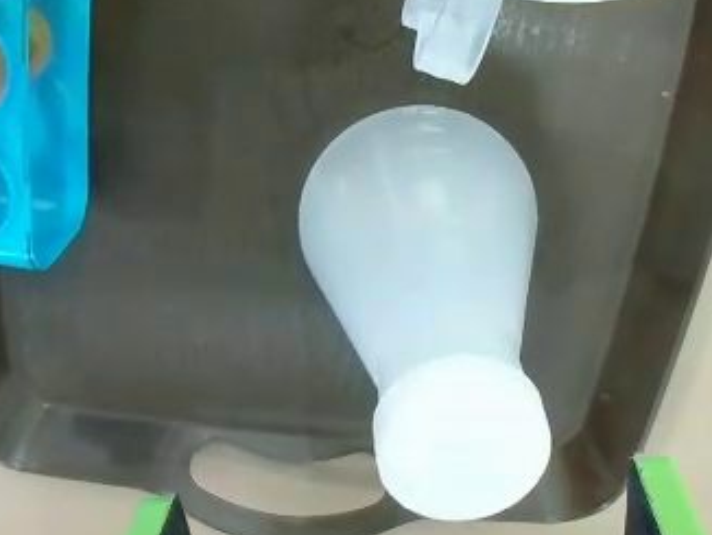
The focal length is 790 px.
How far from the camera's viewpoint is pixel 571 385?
32.6 cm

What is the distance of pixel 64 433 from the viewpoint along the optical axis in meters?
0.324

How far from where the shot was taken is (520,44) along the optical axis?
0.263 meters

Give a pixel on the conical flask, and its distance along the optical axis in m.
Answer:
(429, 298), 0.188 m

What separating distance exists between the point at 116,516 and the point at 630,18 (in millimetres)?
316

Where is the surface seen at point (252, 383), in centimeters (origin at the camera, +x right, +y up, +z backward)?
(-4.3, -4.8, -32.3)

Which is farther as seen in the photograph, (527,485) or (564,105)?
(564,105)

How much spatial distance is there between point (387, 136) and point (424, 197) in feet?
0.140

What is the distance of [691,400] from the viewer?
1.102 feet

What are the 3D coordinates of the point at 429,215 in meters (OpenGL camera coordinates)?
(0.020, 0.014, -0.219)

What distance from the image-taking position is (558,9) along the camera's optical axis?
258mm

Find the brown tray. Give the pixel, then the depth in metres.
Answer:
(178, 308), 0.308 metres

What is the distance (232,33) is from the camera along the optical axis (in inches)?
10.27

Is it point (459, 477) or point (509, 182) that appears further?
point (509, 182)

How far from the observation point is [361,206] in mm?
233

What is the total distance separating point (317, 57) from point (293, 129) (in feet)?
0.089

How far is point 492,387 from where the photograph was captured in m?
0.160

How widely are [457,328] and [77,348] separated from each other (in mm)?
197

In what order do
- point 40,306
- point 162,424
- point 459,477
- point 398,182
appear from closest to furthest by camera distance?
point 459,477, point 398,182, point 40,306, point 162,424
